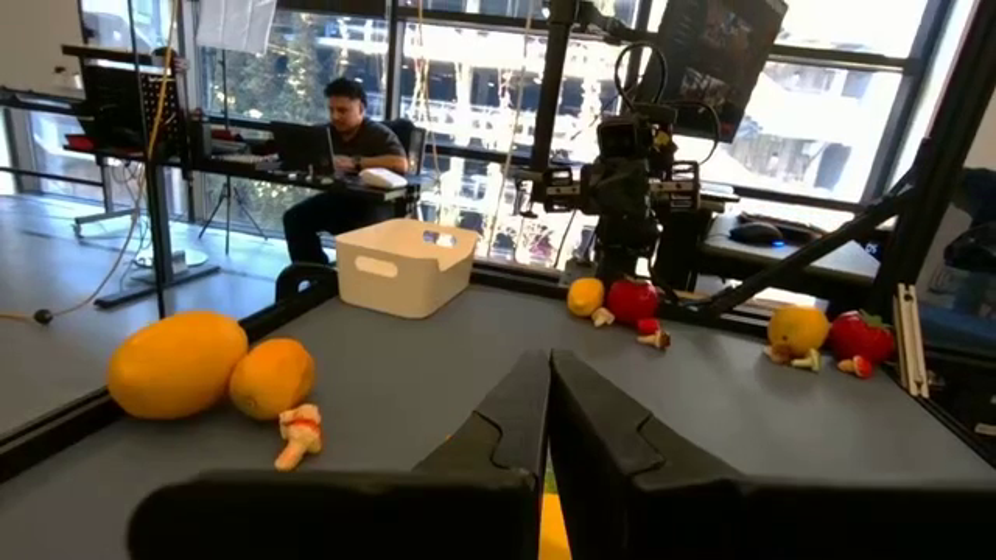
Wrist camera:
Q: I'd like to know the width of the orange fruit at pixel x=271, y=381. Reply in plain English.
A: I'd put it at 6.5 centimeters.
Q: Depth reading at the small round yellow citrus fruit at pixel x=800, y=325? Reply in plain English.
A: 64.0 centimeters.
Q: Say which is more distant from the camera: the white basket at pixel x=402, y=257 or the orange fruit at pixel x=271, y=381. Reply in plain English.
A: The white basket is the farther one.
